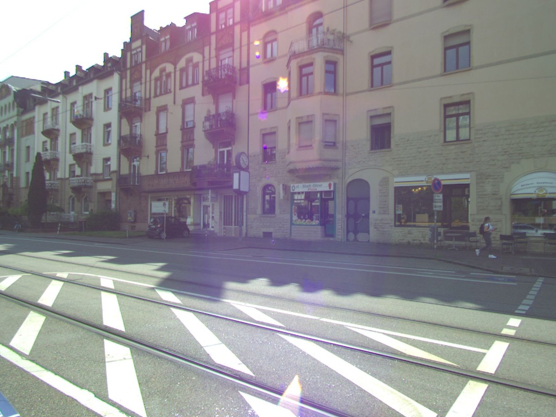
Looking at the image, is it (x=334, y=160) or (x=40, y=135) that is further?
(x=40, y=135)

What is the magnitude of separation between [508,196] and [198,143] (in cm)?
2099

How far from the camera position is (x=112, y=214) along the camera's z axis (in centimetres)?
3361

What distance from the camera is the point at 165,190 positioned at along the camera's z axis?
29.0 meters

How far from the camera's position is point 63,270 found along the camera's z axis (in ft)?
31.3

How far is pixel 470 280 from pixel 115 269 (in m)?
9.96

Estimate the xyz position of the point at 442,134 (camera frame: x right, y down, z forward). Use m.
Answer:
(8.26, -3.62, 18.24)

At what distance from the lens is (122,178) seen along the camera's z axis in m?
34.4

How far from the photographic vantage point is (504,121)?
16796mm

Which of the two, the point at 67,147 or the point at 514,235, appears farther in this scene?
the point at 67,147

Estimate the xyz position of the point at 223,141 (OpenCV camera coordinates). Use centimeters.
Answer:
(-413, -493, 2701)

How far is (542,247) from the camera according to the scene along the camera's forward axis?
15.8 metres

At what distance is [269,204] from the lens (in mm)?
26739

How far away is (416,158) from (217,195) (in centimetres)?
1437

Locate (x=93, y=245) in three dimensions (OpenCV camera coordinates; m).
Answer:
(-10.90, 2.12, 20.70)

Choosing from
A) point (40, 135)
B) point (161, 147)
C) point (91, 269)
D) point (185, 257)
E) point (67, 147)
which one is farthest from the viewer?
point (40, 135)

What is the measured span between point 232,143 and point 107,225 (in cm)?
1566

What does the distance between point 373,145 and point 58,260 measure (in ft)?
54.4

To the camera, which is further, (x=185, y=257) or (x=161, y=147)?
(x=161, y=147)

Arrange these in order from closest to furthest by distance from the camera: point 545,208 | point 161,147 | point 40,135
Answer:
point 545,208, point 161,147, point 40,135

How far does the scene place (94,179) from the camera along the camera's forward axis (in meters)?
36.8

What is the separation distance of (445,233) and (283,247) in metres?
8.04

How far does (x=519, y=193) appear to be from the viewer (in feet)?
51.4
